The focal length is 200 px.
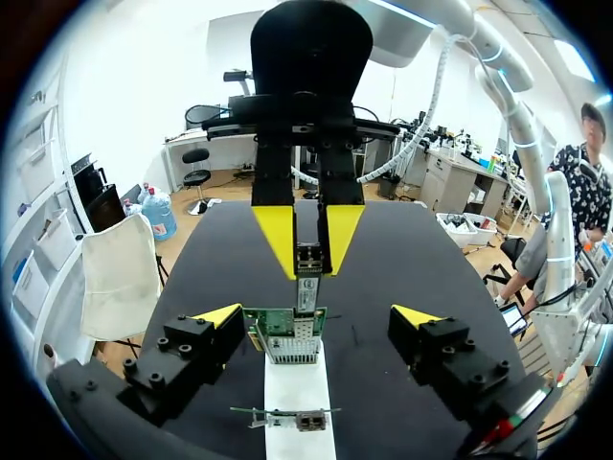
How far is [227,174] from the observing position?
268.0 cm

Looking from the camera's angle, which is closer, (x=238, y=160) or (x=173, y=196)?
(x=173, y=196)

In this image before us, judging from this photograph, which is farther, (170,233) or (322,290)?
(170,233)

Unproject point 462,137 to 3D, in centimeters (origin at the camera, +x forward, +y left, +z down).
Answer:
(201.8, -204.6, -135.1)

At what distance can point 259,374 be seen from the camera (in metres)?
0.214

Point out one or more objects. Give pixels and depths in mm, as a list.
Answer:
- network card (279, 321): 149 mm

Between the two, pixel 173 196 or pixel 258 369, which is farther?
pixel 173 196

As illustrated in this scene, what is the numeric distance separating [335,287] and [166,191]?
2.750 meters

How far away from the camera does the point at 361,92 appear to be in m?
2.202

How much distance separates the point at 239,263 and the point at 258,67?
0.345 m

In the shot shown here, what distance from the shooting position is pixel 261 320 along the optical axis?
5.79 inches

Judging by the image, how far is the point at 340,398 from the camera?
193mm

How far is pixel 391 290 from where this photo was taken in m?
0.339

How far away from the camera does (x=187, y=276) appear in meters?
0.333

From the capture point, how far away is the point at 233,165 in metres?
2.729

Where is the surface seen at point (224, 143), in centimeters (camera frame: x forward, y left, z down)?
(249.5, 131.7, -131.8)

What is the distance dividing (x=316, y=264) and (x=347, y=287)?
0.242 metres

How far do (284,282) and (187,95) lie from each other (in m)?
3.254
